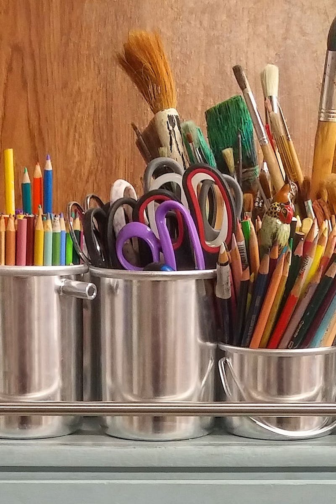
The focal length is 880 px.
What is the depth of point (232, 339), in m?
0.658
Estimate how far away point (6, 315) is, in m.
0.645
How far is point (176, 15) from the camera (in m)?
0.818
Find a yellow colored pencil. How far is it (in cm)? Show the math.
Position in the image: (276, 302)
Endpoints: (263, 347), (290, 250)
Span in the image = sqrt((290 - 263)^2 + (347 - 250)^2) = 101 px
Actual span ≈ 7.4 cm
Distance = focal length * actual span / span in the image = 880 * 7.4 / 101 = 64.5 cm
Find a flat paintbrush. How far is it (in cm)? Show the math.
Position in the image: (260, 128)
Endpoints: (237, 65), (280, 188)
Span in the image = sqrt((280 - 237)^2 + (188 - 65)^2) = 130 px
Actual span ≈ 10.3 cm
Distance = focal length * actual span / span in the image = 880 * 10.3 / 130 = 69.7 cm
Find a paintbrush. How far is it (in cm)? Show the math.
Position in the image: (155, 86)
Endpoints: (135, 30), (184, 167)
Span in the image = sqrt((184 - 135)^2 + (167 - 30)^2) = 145 px
Actual span ≈ 11.6 cm
Distance = focal length * actual span / span in the image = 880 * 11.6 / 145 = 70.4 cm
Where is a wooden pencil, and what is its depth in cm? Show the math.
Position in the image: (224, 292)
Endpoints: (222, 243), (226, 342)
Span in the image = sqrt((226 - 222)^2 + (342 - 243)^2) = 99 px
Actual span ≈ 7.2 cm
Distance = focal length * actual span / span in the image = 880 * 7.2 / 99 = 64.0 cm
